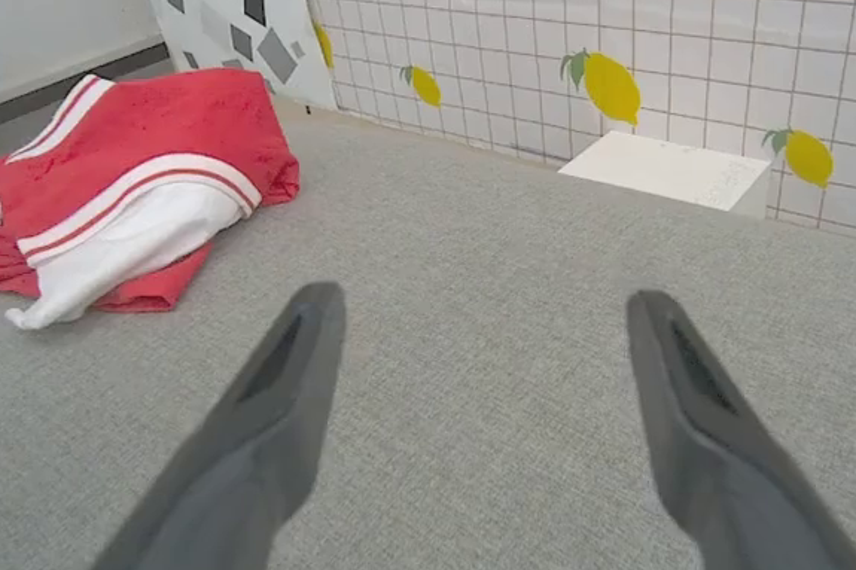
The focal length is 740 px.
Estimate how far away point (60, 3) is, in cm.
188.9
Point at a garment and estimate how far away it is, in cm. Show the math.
Position in the image: (157, 158)
Edge pixels: (17, 293), (256, 75)
Size in pixels = sqrt((256 - 17)^2 + (293 - 75)^2) = 323 px
True size ≈ 18.2 cm
Depth = focal length * true size / size in pixels = 740 * 18.2 / 323 = 41.7 cm
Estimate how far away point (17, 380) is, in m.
0.340
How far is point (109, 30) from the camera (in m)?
1.999
